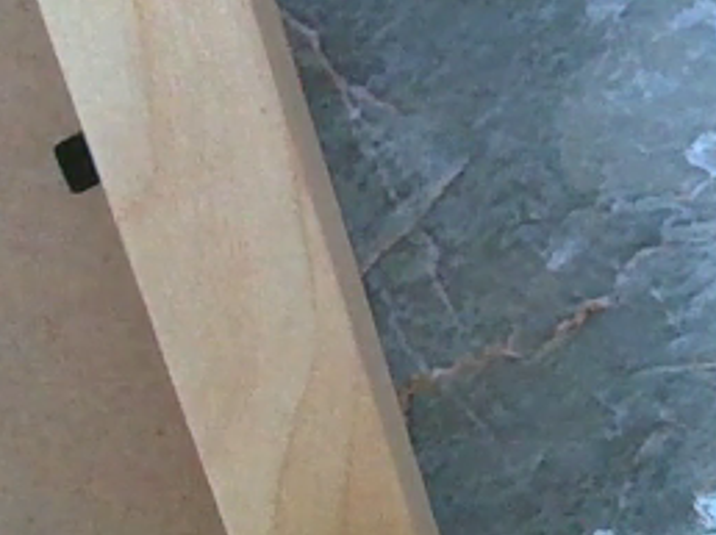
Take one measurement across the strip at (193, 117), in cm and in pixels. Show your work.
Actual span ≈ 1.6 cm
Edge pixels: (95, 152), (297, 81)
Span in pixels = √((297 − 95)² + (152 − 81)²) = 214 px
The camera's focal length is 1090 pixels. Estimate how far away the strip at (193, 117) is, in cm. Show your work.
Depth = focal length × actual span / span in pixels = 1090 × 1.6 / 214 = 8.1 cm
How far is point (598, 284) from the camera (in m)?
0.10
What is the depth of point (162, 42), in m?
0.08
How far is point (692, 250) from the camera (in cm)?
9.7
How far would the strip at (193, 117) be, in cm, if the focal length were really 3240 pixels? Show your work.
Depth = focal length × actual span / span in pixels = 3240 × 1.6 / 214 = 24.2 cm
